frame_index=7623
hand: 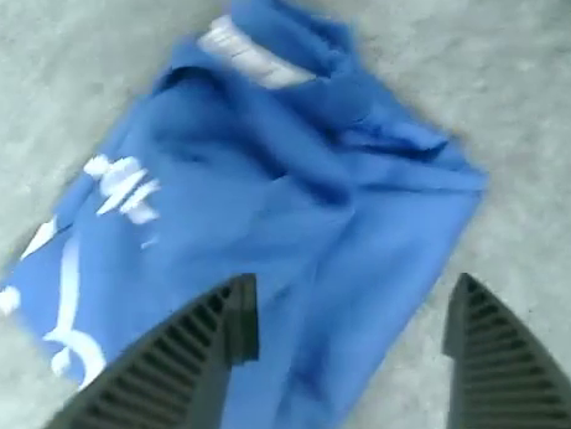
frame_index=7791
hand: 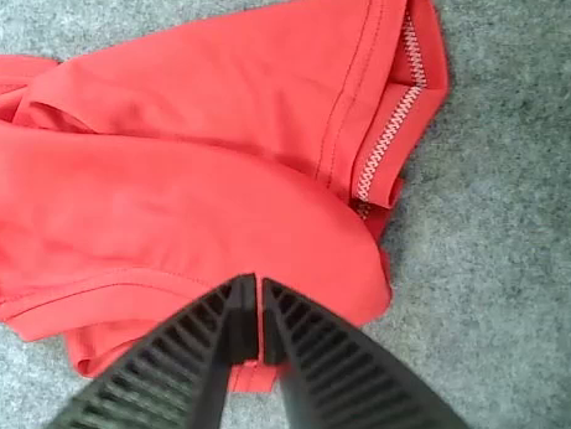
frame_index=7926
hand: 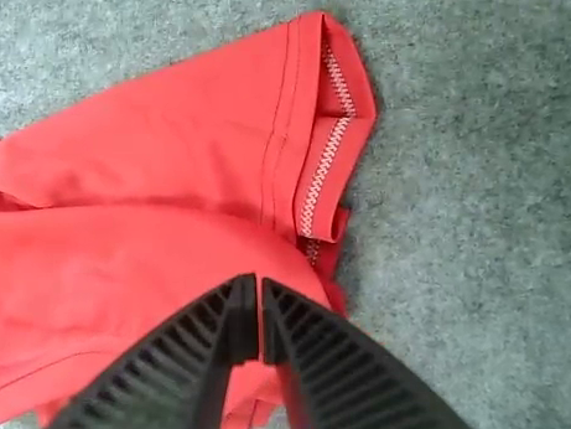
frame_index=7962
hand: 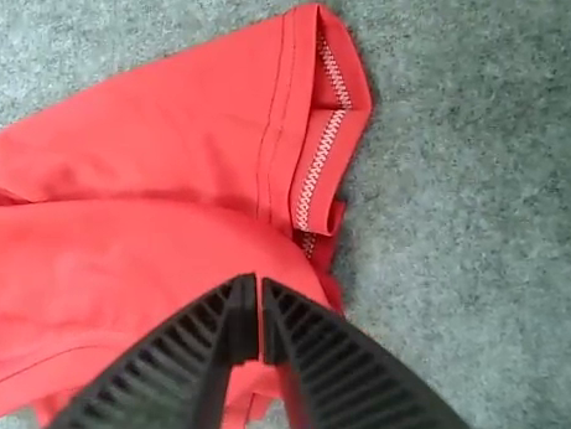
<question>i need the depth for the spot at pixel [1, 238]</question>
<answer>253 mm or so.</answer>
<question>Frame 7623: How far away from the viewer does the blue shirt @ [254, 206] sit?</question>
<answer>The camera is 198 mm from the blue shirt @ [254, 206].</answer>
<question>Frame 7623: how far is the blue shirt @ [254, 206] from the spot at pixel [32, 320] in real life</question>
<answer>About 105 mm.</answer>
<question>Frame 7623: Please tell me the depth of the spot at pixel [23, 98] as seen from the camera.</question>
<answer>Close to 231 mm.</answer>
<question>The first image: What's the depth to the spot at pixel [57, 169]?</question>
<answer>I'd estimate 233 mm.</answer>
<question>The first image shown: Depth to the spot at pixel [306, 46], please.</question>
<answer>It's roughly 194 mm from the lens.</answer>
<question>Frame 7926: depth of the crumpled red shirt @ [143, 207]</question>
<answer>I'd estimate 243 mm.</answer>
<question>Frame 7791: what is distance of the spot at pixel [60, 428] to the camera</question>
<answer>About 85 mm from the camera.</answer>
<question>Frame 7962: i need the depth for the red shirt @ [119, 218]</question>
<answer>Depth: 243 mm.</answer>
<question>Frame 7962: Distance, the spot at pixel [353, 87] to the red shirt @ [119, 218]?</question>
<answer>~118 mm</answer>
